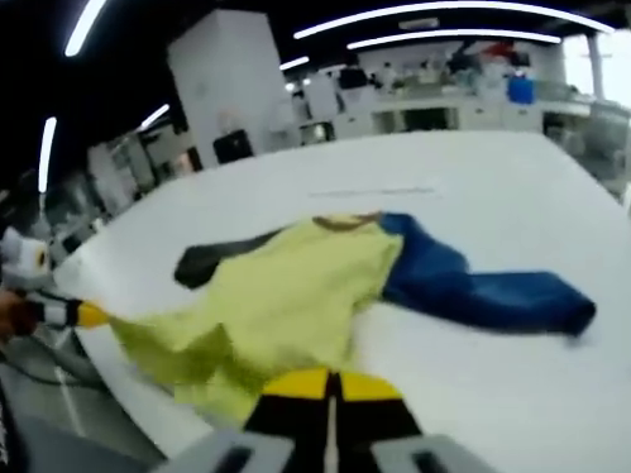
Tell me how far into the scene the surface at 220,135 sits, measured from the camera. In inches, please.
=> Looks like 119.2 in.
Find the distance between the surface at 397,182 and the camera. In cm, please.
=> About 55.4 cm.
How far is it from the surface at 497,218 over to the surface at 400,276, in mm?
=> I'd say 198 mm.
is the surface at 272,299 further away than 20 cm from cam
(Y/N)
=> Y
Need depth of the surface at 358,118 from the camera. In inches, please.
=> I'd estimate 91.1 in.
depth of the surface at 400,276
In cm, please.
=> Its depth is about 30.1 cm.
